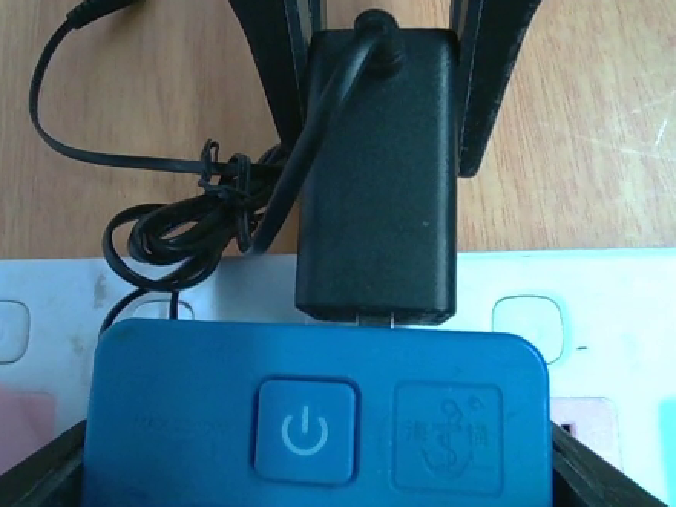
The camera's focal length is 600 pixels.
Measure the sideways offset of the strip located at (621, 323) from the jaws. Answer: 67 mm right
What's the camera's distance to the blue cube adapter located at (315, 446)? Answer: 72 mm
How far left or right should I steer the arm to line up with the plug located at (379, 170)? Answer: 10 mm right
